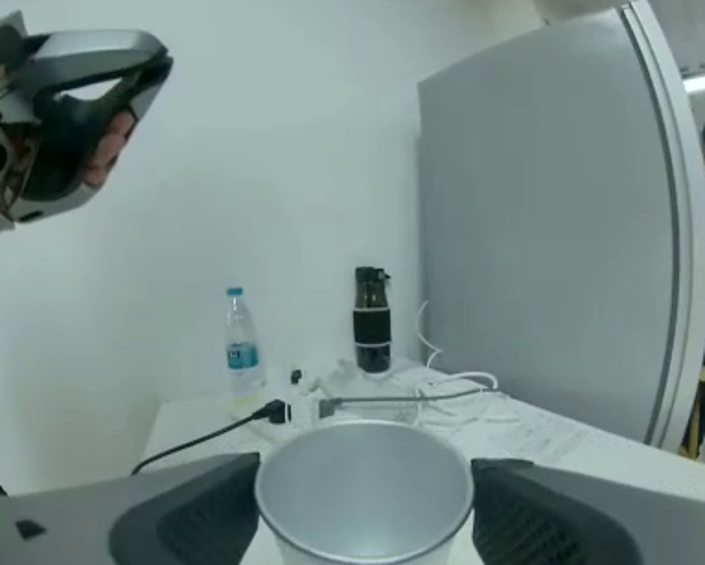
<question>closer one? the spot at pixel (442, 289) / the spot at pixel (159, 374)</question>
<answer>Of the spot at pixel (442, 289) and the spot at pixel (159, 374), the one in front from the camera's view is the spot at pixel (159, 374).</answer>
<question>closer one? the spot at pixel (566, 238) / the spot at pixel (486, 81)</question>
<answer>Of the spot at pixel (566, 238) and the spot at pixel (486, 81), the one in front from the camera's view is the spot at pixel (566, 238).</answer>
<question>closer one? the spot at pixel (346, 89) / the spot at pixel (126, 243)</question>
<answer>Of the spot at pixel (346, 89) and the spot at pixel (126, 243), the one in front from the camera's view is the spot at pixel (126, 243).</answer>
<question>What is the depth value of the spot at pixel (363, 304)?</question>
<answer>The camera depth at the spot at pixel (363, 304) is 25.5 inches.</answer>
